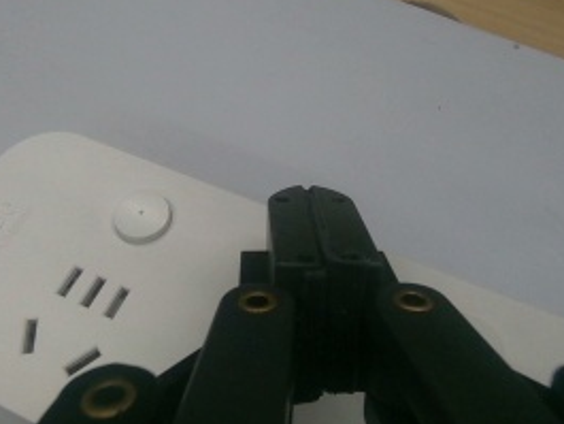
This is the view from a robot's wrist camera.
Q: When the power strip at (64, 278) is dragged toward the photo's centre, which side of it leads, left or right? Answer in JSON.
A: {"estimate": "right"}
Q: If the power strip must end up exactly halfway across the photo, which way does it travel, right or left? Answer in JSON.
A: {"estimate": "right"}
